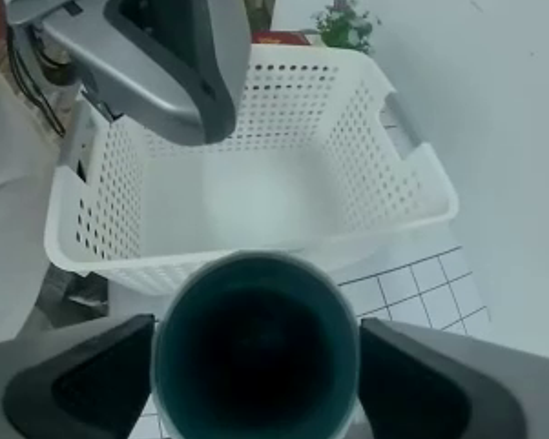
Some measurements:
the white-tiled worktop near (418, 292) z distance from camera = 45.8cm.
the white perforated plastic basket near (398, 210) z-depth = 34.5cm.
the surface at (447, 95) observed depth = 60.9cm.
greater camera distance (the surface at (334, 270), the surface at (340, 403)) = The surface at (334, 270).
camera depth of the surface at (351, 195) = 43.9cm.
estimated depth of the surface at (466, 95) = 55.3cm.
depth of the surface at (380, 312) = 43.2cm.
